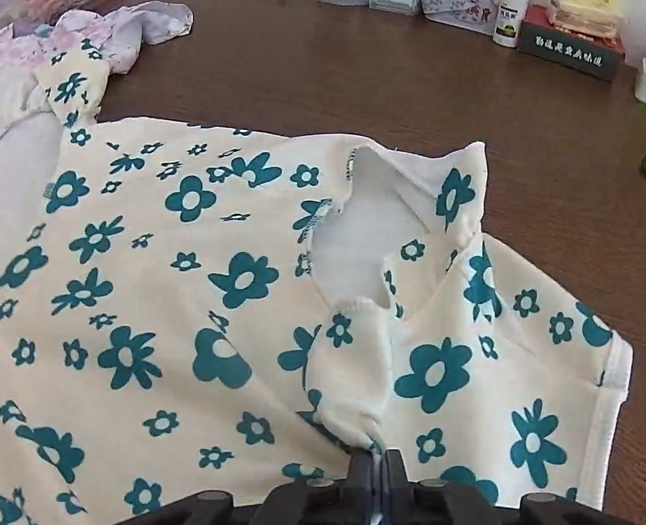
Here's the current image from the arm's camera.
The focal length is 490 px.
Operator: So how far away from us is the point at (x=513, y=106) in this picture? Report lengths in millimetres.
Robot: 359 millimetres
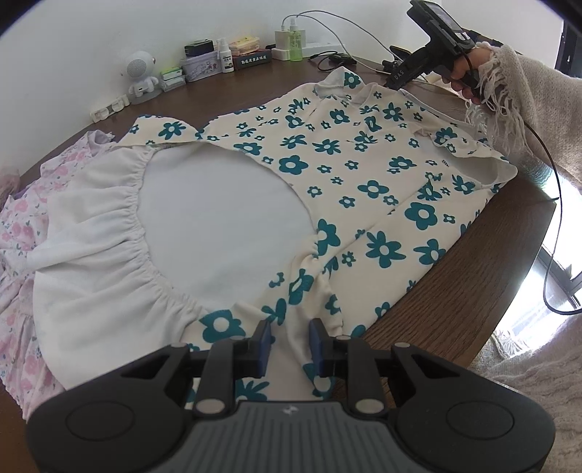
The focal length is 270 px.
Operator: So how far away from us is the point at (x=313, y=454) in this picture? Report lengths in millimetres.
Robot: 45 millimetres
